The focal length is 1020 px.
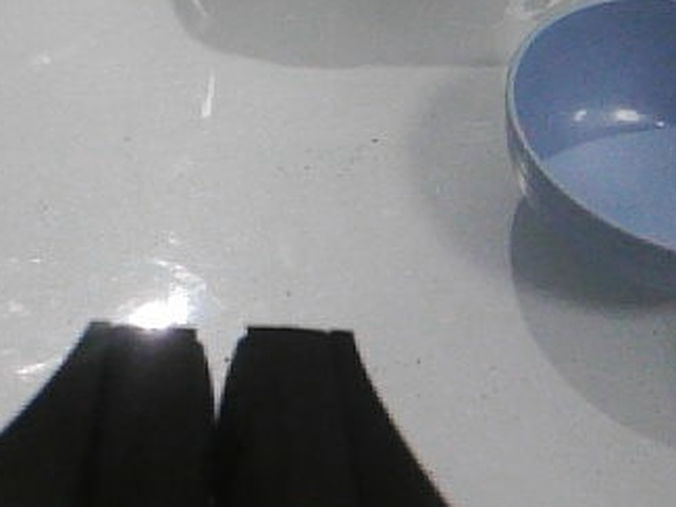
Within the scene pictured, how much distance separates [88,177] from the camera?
42.6cm

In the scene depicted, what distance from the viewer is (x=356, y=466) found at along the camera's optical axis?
92 mm

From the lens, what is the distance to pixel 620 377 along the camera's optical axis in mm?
396

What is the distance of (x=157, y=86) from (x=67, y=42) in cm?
5.3

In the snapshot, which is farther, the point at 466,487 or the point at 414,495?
the point at 466,487

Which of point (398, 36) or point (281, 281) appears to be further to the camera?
point (398, 36)

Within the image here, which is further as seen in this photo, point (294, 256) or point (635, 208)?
point (635, 208)

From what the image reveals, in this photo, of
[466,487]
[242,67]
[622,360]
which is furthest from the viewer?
[242,67]

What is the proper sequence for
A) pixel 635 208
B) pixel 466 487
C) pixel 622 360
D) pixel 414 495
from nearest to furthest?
pixel 414 495 → pixel 466 487 → pixel 622 360 → pixel 635 208

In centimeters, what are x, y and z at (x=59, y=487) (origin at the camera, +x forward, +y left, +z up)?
(8.1, 2.2, -1.9)

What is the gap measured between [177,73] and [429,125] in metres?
0.118

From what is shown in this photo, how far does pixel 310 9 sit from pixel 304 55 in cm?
3.3

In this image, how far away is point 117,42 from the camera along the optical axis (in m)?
0.474

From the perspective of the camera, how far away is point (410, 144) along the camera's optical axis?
453mm

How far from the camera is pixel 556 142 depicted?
450 mm

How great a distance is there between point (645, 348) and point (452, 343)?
0.072 meters

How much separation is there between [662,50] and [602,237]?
0.117 metres

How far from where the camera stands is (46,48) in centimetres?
46.8

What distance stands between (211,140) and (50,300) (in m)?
0.103

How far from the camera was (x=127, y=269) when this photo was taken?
1.317ft

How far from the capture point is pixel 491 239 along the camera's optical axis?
0.428m

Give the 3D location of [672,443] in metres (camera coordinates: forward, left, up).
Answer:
(0.383, -0.116, -0.066)

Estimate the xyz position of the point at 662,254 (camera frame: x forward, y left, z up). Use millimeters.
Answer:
(365, -109, 0)
